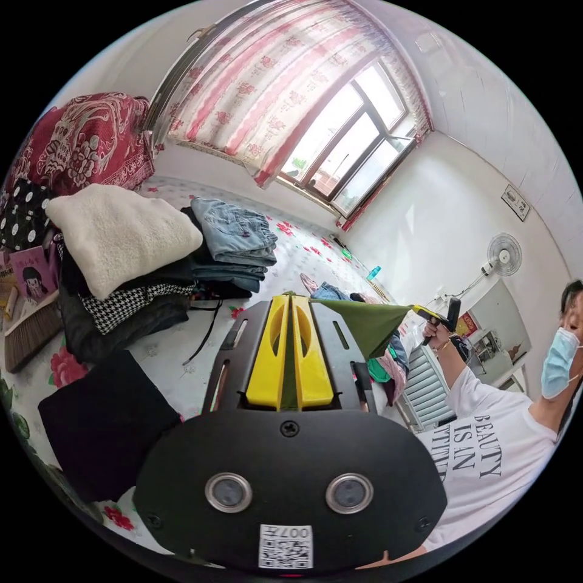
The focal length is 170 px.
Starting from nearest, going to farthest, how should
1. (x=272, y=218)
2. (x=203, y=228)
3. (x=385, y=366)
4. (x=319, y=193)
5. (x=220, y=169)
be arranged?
(x=203, y=228) → (x=385, y=366) → (x=220, y=169) → (x=272, y=218) → (x=319, y=193)

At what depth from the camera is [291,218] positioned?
6.359ft

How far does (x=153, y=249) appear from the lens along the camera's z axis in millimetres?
261

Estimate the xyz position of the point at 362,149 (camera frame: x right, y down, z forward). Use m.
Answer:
(0.954, -2.031, 1.730)

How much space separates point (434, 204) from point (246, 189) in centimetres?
231.4

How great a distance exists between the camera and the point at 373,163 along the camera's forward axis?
177.6cm

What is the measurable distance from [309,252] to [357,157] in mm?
1727

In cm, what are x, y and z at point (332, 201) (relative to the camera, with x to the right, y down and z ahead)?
(57.4, -139.8, 225.5)

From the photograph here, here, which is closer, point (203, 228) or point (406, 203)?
point (203, 228)

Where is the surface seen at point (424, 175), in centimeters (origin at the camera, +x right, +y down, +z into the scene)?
(181.8, -167.4, 157.0)

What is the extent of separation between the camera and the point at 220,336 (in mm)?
541

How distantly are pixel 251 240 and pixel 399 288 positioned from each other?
7.144 ft

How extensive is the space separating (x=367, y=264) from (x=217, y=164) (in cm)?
223.5

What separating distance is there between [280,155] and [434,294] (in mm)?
2348

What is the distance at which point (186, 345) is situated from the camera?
449mm

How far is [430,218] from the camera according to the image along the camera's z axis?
5.418ft

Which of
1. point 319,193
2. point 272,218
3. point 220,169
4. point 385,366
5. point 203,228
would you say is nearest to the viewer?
point 203,228

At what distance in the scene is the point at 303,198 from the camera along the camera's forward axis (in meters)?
1.81

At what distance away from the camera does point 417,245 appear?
1831mm

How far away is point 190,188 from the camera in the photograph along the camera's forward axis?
1.11 meters

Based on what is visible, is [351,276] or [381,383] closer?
[381,383]

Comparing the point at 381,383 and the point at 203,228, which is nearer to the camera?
the point at 203,228

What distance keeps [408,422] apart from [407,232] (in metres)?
2.84
